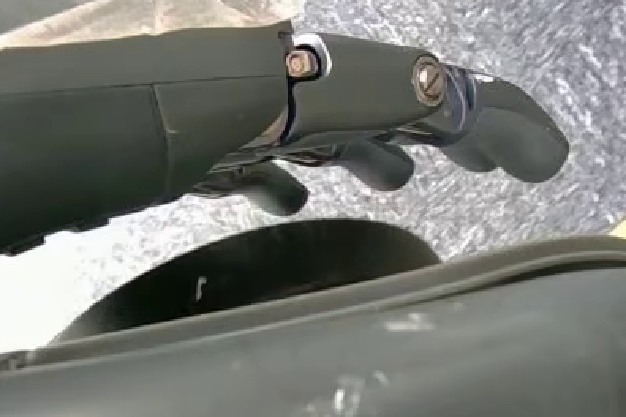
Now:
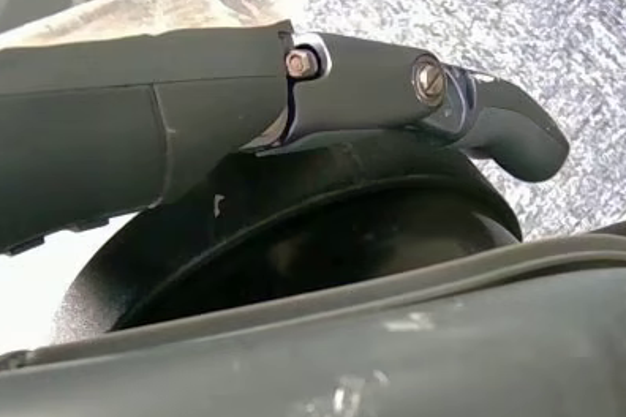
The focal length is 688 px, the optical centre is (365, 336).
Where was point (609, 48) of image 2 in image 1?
[571, 105]
